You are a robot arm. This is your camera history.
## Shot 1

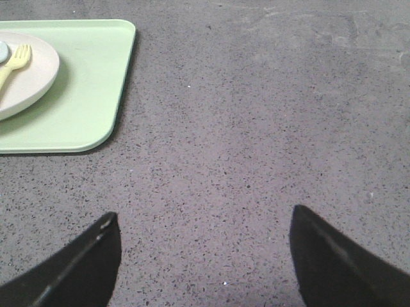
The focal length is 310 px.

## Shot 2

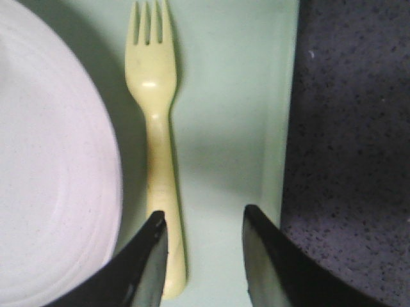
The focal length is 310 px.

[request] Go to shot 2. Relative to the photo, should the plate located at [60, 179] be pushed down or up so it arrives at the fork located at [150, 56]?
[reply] Up.
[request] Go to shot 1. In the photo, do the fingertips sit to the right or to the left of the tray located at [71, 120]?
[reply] Right.
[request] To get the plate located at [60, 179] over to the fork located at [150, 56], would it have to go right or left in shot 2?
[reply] Right.
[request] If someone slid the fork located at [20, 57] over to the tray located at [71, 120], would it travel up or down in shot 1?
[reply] Down.
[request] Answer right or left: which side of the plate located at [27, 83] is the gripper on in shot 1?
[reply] Right.
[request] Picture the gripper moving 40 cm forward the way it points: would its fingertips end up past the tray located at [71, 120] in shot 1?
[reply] Yes.
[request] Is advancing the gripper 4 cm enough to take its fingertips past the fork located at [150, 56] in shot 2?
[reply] No.
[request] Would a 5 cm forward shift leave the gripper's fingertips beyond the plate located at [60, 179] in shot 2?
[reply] No.
